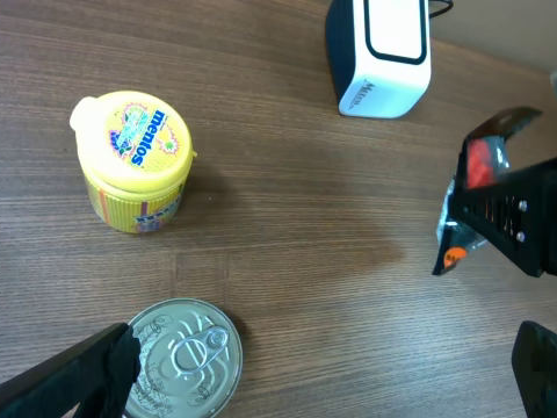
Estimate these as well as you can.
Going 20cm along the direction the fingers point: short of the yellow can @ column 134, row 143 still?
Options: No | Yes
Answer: No
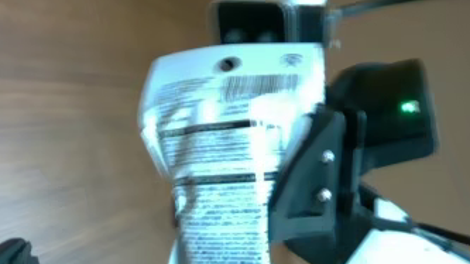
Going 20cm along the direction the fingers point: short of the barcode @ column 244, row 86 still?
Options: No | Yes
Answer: No
